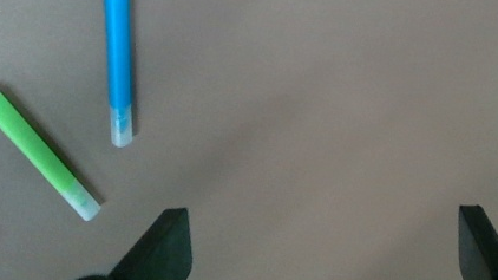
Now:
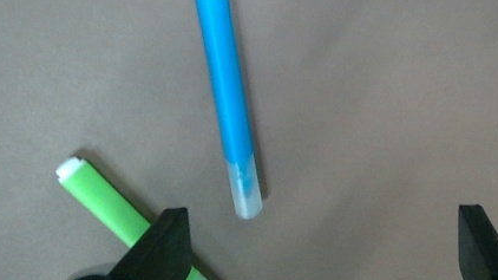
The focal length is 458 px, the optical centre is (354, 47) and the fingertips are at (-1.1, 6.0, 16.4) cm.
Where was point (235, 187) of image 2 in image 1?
[113, 124]
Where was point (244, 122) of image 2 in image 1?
[128, 83]
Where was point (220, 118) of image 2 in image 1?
[109, 77]
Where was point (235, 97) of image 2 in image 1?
[123, 64]
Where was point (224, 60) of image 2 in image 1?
[119, 40]
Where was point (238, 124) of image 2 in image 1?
[123, 84]
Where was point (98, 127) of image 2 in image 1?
[12, 69]
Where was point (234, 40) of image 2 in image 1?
[129, 26]
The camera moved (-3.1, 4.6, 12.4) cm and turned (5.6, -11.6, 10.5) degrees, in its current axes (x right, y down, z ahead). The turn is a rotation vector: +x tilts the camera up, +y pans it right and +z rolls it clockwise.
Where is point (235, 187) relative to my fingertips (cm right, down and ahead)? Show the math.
Same point in image 1: (113, 124)
Lens distortion: small
With the camera's turn undone = (113, 124) rotated by (-5.6, 11.6, -10.5) degrees = (237, 196)
Shift in y = 196 - 187 = 9 px, too small to triangulate
Depth: about 24.7 cm
Right of the camera = (x - centre x) * depth / focal length = (235 - 354) * 24.7 / 458 = -6.4 cm
Down from the camera = (y - centre y) * depth / focal length = (187 - 47) * 24.7 / 458 = 7.6 cm
From the fingertips = (right, down, depth) - fingertips = (-6.4, 7.6, 24.7) - (-1.1, 6.0, 16.4) = (-5.3, 1.6, 8.3) cm
Would closing now pinch that exact spot? no
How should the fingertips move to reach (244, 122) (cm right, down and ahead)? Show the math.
Same point in image 1: (128, 83)
Lens distortion: small
With the camera's turn undone = (128, 83) rotated by (-5.6, 11.6, -10.5) degrees = (245, 155)
Shift in y = 155 - 122 = 33 px
Pixels from centre = 155 - 47 = 108 px
Depth = (focal length * move down - pixels from centre * move ahead) / shift = (458 * 4.6 - 108 * 12.4) / 33 = (2106.8 - 1339.2) / 33 = 767.6 / 33 = 23.3 cm
Right of the camera = (x - centre x) * depth / focal length = (244 - 354) * 23.3 / 458 = -5.6 cm
Down from the camera = (y - centre y) * depth / focal length = (122 - 47) * 23.3 / 458 = 3.8 cm
From the fingertips = (right, down, depth) - fingertips = (-5.6, 3.8, 23.3) - (-1.1, 6.0, 16.4) = (-4.5, -2.2, 6.9) cm
Would closing now pinch that exact spot? no
